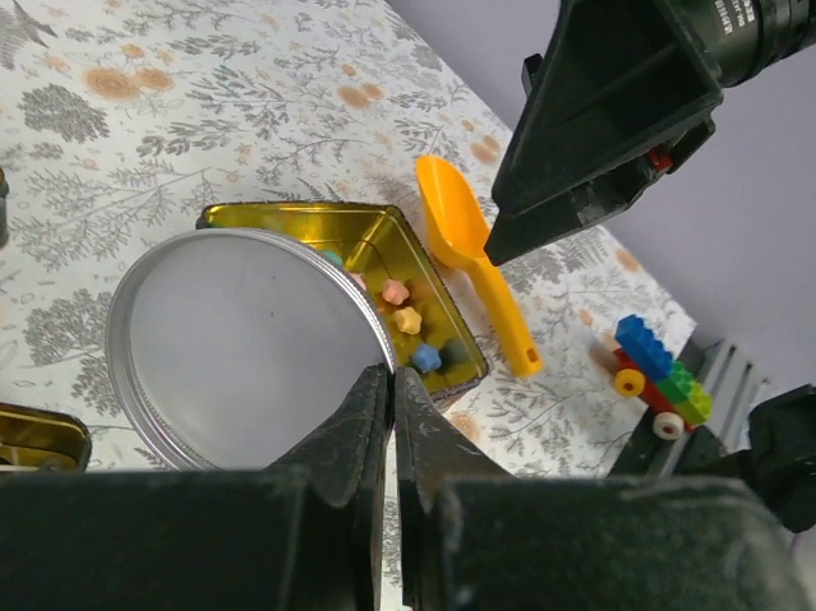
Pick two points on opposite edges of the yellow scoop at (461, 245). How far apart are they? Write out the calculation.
Actual size ~ 22.0 cm
Opposite edges: (426, 156), (512, 372)
Size in the image = sqrt((512 - 426)**2 + (372 - 156)**2) = 232 px
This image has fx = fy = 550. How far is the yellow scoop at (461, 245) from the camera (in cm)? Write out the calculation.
Distance = focal length * actual size / size in the image = 550 * 22.0 / 232 = 52.2 cm
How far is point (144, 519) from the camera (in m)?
0.033
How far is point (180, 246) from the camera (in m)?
0.142
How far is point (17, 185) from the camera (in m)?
0.364
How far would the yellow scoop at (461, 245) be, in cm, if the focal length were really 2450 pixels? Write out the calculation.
Distance = focal length * actual size / size in the image = 2450 * 22.0 / 232 = 232.3 cm
